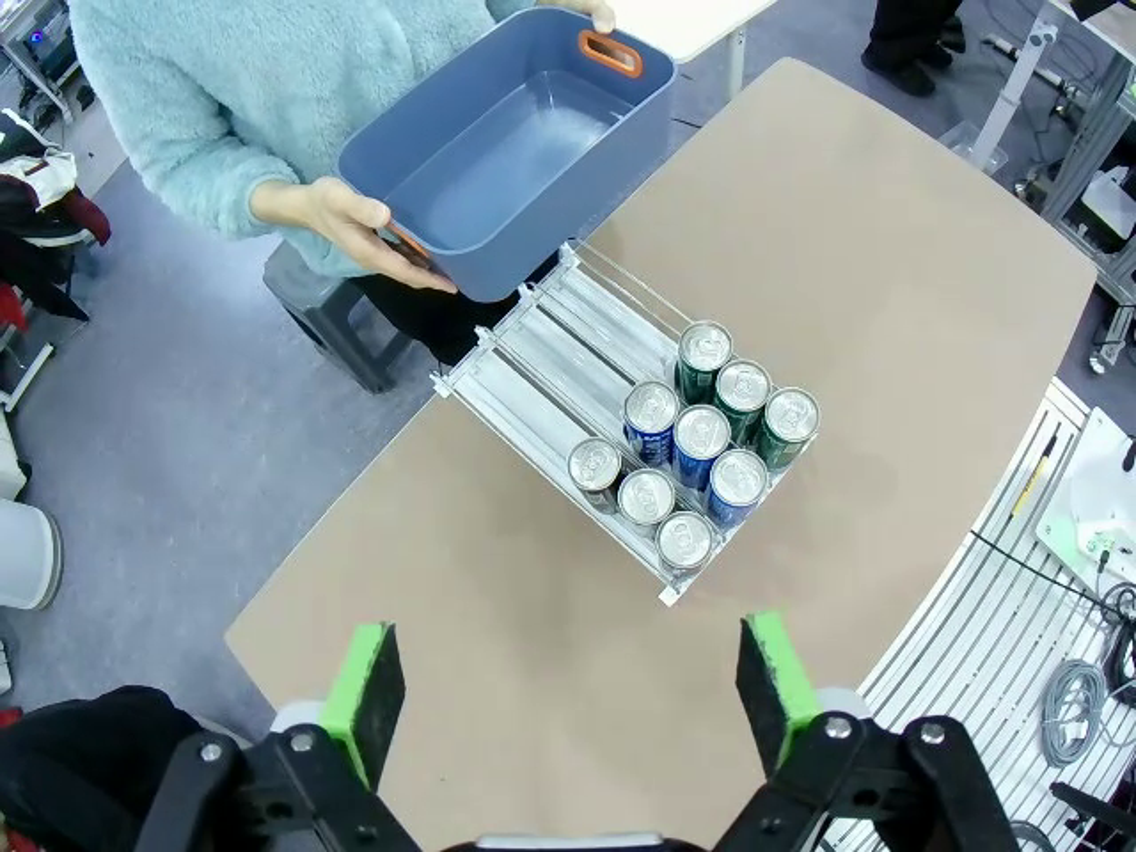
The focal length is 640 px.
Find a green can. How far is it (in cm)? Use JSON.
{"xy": [703, 345], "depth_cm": 59.1}
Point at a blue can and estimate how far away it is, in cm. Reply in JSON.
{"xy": [652, 403], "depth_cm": 58.1}
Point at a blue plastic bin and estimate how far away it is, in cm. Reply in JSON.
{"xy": [538, 125], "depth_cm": 60.8}
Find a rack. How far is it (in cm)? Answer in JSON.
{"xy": [545, 380], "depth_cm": 75.0}
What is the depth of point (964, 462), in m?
0.655
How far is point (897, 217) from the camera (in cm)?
75.2
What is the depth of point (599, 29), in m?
0.519
